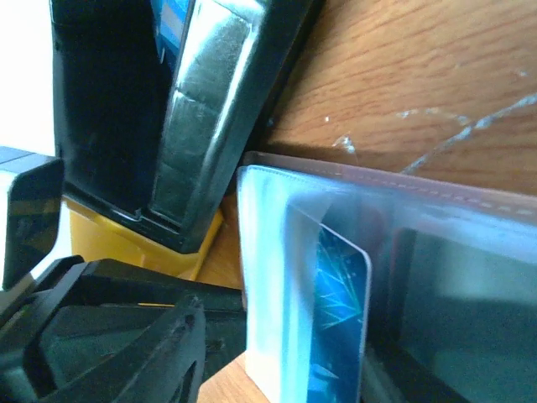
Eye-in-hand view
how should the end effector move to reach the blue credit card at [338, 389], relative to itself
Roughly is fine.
right: 2 centimeters / down: 1 centimeter / back: 2 centimeters
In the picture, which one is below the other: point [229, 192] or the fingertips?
the fingertips
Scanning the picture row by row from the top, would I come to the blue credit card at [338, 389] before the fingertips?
no
